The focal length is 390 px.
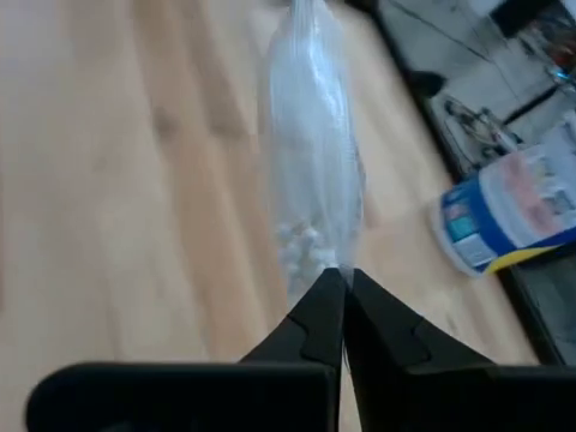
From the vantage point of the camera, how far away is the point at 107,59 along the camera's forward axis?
0.896 feet

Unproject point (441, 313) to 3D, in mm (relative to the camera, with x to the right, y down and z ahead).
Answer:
(146, 93, 365)

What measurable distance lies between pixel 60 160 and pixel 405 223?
308 mm

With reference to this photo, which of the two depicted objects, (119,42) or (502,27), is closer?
(119,42)

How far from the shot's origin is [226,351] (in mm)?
225

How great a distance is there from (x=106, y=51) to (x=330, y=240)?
0.796ft

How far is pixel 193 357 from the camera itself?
0.213 m

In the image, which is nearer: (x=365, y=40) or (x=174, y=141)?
(x=174, y=141)

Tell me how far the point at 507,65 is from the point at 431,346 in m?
5.839

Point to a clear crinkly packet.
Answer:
(312, 180)

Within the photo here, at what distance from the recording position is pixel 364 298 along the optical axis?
3.29 inches

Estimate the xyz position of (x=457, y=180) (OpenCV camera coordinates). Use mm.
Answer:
(227, -47, 511)

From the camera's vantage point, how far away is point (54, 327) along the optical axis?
0.600 ft

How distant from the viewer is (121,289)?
0.208 metres

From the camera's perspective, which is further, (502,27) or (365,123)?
(502,27)

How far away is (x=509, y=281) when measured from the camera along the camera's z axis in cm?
46.8

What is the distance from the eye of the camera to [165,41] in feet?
1.032

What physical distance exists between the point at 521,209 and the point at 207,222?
0.289m
